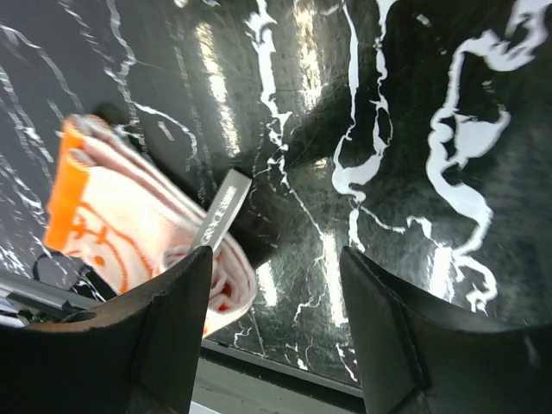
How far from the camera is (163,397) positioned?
3.38 inches

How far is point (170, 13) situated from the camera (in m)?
0.138

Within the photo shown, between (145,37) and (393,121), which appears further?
(145,37)

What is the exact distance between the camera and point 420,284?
0.551 ft

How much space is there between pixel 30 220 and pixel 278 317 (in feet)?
0.831

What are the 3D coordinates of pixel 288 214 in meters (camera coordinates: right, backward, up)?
(0.005, -0.176, -0.002)

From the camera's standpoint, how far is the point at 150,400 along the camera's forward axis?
0.256 feet

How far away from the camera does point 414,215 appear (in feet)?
0.481

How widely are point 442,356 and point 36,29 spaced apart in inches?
8.85

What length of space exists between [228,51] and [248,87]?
0.016 metres

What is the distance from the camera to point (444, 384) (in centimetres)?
5.9

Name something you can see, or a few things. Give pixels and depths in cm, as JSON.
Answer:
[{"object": "towel", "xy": [121, 216], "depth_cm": 21.3}]

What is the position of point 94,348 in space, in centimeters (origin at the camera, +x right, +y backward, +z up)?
(-3.0, -5.4, -2.2)

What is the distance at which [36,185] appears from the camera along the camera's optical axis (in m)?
0.270

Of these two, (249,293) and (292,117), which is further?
(249,293)

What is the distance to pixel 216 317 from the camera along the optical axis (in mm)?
180

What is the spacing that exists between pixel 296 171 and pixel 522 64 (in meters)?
0.091

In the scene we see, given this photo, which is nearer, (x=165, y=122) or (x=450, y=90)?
(x=450, y=90)
